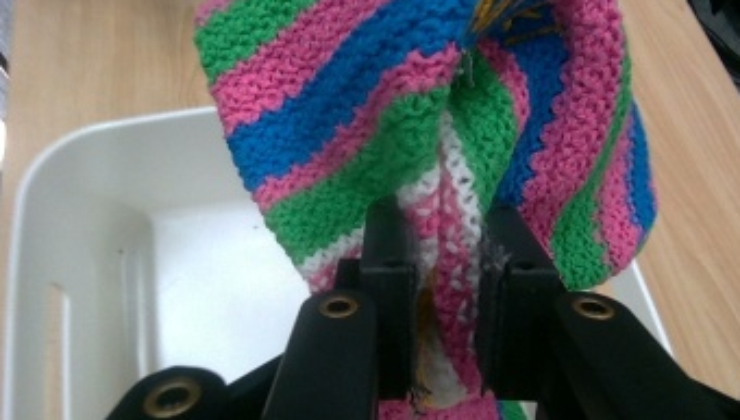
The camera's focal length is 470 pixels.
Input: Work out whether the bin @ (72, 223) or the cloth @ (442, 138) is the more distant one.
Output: bin
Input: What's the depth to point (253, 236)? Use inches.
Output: 12.0
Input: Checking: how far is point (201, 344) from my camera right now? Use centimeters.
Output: 27.9
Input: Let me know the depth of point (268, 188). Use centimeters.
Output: 10.1
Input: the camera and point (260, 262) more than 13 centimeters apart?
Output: yes
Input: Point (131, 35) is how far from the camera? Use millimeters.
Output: 360
